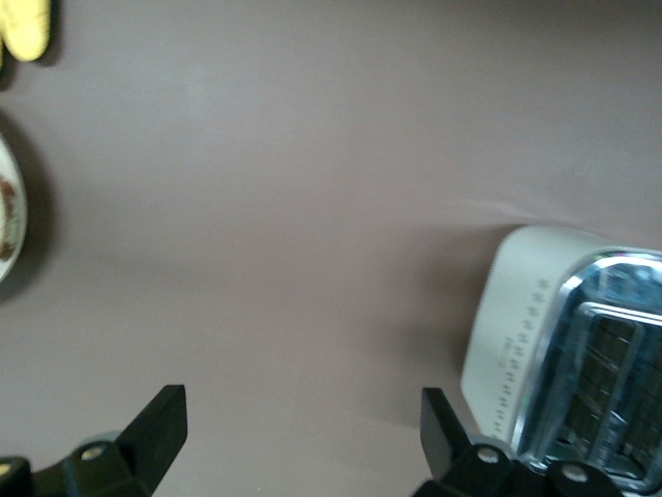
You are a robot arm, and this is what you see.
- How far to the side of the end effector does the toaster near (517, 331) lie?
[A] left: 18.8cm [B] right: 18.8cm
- [B] right: 18.8cm
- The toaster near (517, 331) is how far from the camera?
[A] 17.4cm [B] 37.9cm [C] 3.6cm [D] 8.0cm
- [B] 37.9cm
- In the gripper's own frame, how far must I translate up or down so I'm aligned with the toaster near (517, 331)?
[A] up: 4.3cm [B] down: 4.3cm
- [B] down: 4.3cm
